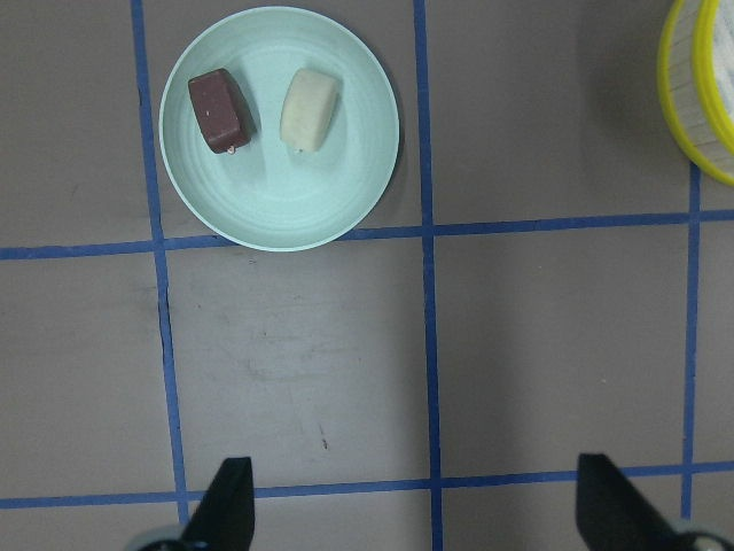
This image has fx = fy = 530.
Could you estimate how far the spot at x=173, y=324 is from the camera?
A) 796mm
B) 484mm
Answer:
B
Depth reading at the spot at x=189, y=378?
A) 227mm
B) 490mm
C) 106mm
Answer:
B
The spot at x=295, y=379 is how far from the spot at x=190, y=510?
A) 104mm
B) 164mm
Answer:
B
